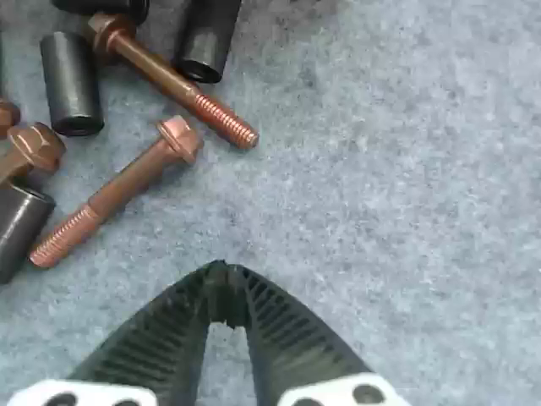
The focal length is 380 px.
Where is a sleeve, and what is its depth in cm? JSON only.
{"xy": [71, 83], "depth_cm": 13.4}
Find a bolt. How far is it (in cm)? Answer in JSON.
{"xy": [118, 192], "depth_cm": 13.1}
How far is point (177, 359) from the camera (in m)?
0.085
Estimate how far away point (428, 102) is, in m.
0.140
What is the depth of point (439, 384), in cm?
12.7
